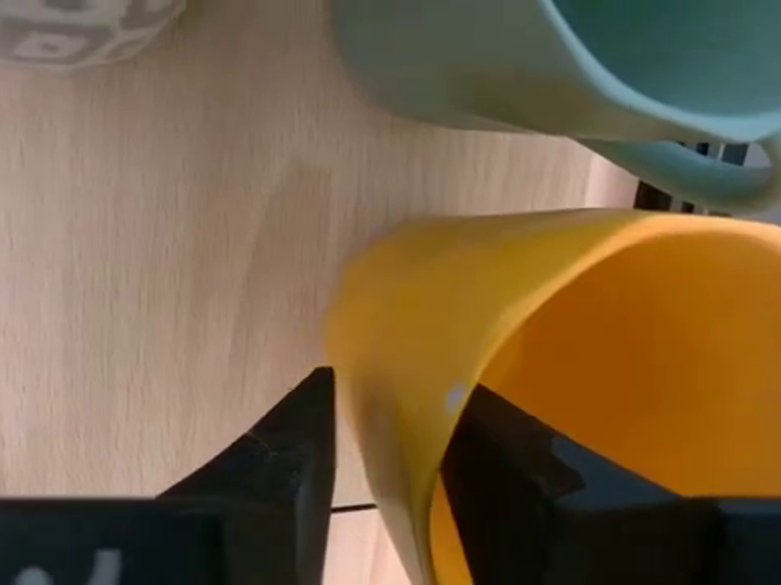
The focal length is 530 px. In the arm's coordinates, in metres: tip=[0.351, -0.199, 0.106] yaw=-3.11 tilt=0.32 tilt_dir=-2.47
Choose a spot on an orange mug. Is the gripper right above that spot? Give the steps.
Orange mug: pixel (604, 374)
Going straight down, the gripper lands at: (391, 383)
Gap right in the image ≈ 0.068 m
Gap up in the image ≈ -0.009 m
Image right, in the arm's axes = (cos(yaw), sin(yaw)) = (cos(-3.11), sin(-3.11)) = (-1.000, -0.032)
Image up, in the arm's axes = (-sin(yaw), cos(yaw)) = (0.032, -1.000)
Move = gap right × image right + gap up × image up = 0.068 × (-1.000, -0.032) + (-0.009) × (0.032, -1.000) = (-0.068, 0.007) m
Goal = tip + move = (0.351, -0.199) + (-0.068, 0.007) = (0.283, -0.192) m
Length of the move = √((-0.068)² + 0.007²) = 0.068 m
Lined up (within 0.02 m)? 0.068 ≥ 0.02, so no
